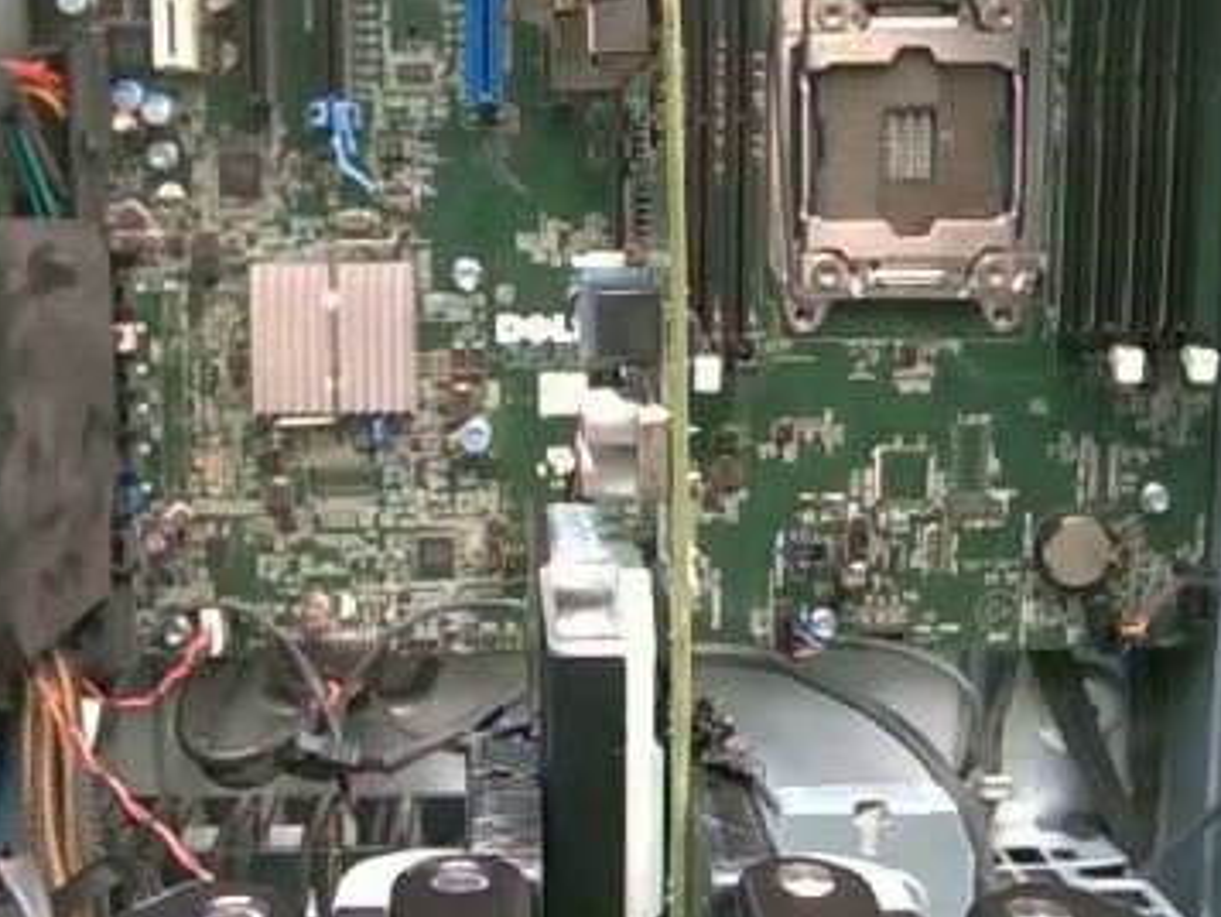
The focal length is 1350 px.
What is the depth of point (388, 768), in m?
0.356
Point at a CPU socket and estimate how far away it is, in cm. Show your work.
Pixel: (908, 118)
Endpoints: (771, 141), (1041, 141)
Size in pixels = 1041 − 771 = 270 px
Actual size ≈ 7.5 cm
Distance from the camera = focal length × actual size / size in pixels = 1350 × 7.5 / 270 = 37.5 cm
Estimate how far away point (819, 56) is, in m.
0.361
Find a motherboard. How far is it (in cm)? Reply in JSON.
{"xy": [398, 254], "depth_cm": 37.0}
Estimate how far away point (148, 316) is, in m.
0.369
